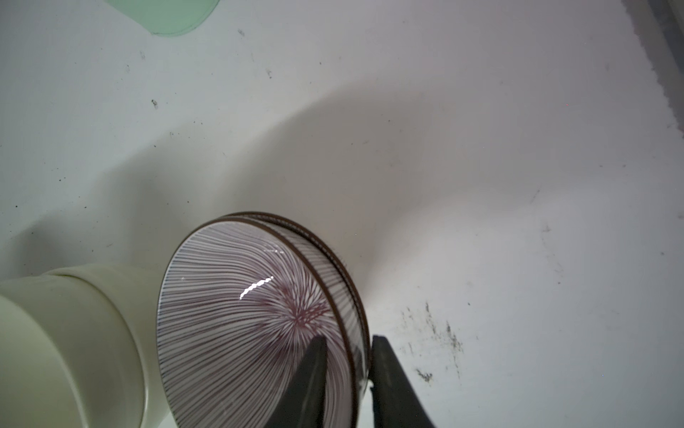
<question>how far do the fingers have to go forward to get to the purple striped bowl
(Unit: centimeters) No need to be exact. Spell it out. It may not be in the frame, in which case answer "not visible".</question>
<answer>three centimetres</answer>
